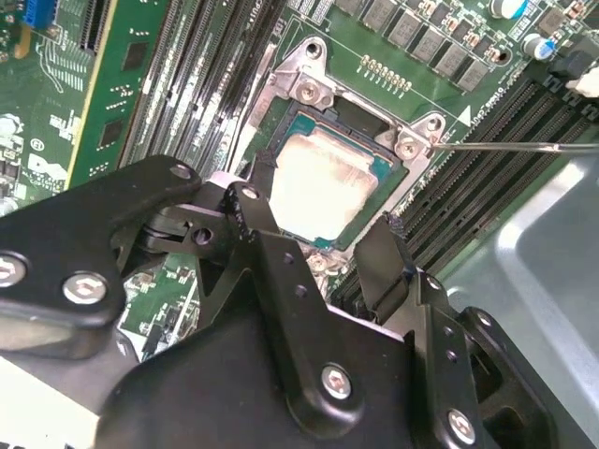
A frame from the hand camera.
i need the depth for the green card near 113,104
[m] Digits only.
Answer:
0.123
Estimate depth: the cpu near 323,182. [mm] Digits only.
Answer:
155
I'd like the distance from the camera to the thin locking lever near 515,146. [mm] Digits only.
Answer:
114
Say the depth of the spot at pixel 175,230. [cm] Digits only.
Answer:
9.7
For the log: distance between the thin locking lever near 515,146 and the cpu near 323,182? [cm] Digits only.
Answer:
7.0
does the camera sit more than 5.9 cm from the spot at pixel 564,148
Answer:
Yes.
